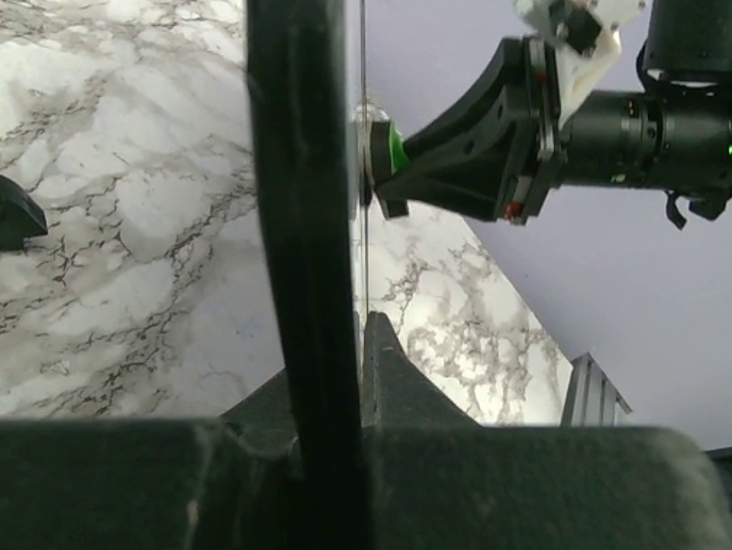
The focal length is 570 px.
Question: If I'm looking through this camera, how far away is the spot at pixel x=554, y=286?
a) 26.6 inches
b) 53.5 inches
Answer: a

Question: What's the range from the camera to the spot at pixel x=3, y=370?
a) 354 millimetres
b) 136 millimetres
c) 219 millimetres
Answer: c

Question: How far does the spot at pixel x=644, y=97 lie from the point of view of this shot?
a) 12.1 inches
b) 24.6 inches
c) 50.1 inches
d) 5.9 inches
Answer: a

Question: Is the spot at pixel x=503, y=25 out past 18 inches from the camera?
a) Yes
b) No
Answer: a

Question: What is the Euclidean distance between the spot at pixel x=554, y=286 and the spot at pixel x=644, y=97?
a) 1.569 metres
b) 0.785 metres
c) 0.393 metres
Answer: c

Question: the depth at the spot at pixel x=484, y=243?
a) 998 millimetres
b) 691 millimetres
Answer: b

